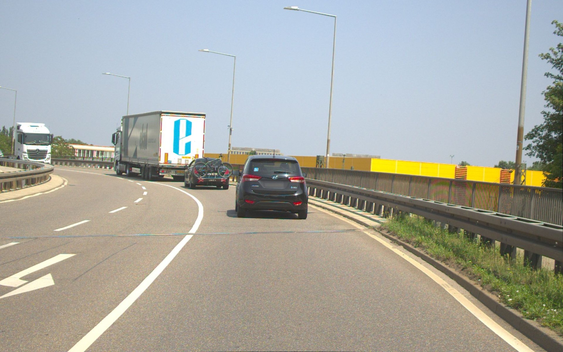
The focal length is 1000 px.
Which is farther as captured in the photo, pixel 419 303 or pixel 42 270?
pixel 42 270

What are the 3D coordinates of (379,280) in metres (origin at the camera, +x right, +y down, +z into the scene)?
(1.30, 1.41, 13.13)

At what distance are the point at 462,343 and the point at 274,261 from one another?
6.54 metres

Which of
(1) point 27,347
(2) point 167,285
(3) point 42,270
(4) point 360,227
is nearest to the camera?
(1) point 27,347

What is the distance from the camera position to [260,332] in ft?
29.3

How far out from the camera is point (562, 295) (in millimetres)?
9849

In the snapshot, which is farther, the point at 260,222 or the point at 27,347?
the point at 260,222

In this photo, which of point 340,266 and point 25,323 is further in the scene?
point 340,266

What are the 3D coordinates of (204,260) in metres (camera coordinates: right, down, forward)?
(-1.13, 1.31, 14.99)

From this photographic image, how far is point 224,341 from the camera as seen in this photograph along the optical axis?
8.46 metres

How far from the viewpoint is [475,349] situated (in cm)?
830

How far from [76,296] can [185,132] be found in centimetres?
4507

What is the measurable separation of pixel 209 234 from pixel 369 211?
32.3 feet

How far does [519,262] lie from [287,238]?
7.03 metres

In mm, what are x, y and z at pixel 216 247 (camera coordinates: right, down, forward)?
(-1084, 1272, 17253)

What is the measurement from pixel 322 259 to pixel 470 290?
405 centimetres

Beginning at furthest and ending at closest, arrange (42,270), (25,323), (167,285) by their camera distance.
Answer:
(42,270) → (167,285) → (25,323)

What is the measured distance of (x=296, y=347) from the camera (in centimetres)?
817

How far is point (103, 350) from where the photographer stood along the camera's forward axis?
8055 mm

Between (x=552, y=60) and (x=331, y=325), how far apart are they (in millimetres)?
18788

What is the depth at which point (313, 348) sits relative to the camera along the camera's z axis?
814 cm

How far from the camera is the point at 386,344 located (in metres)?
8.43

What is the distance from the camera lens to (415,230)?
61.1ft
